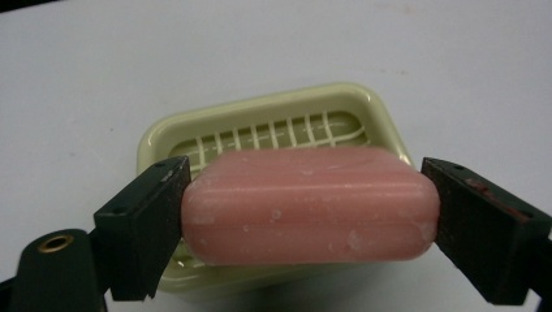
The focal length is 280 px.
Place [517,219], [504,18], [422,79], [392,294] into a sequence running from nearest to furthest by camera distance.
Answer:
[517,219] < [392,294] < [422,79] < [504,18]

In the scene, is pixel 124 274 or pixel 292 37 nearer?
pixel 124 274

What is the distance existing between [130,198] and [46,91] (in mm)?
196

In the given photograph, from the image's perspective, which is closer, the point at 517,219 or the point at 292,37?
the point at 517,219

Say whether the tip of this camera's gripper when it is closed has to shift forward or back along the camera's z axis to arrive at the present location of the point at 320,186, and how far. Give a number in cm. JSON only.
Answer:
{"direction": "back", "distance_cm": 3.8}

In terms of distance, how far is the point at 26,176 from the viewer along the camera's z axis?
0.168m

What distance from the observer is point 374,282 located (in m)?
0.129

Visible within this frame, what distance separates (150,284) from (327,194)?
0.160 feet

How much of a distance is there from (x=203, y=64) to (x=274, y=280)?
0.510 ft

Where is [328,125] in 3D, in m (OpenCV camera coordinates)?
(0.028, -0.017, 0.153)

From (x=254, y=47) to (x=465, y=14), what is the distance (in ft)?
0.547

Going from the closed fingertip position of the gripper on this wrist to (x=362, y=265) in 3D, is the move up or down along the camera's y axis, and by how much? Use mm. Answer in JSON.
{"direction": "down", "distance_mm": 44}

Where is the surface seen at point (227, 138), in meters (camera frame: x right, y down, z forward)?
(-0.026, -0.010, 0.152)

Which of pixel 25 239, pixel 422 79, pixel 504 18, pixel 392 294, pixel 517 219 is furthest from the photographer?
pixel 504 18

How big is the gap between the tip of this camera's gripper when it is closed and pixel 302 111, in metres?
0.048

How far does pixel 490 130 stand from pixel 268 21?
173mm

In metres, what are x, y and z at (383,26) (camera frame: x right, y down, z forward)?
(0.083, -0.100, 0.216)

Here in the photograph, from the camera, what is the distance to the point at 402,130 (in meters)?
0.169

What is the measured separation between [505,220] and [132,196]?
86 millimetres

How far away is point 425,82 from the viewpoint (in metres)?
0.187

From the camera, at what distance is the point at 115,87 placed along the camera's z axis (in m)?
0.199

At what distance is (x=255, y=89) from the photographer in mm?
191

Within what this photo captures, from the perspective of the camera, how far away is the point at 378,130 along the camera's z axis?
13.4 cm

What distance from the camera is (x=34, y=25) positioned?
0.241 metres

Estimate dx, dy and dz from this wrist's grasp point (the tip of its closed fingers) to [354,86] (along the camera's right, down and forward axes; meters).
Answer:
(0.031, -0.044, 0.032)

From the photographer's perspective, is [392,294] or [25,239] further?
[25,239]

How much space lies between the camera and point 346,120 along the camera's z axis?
153mm
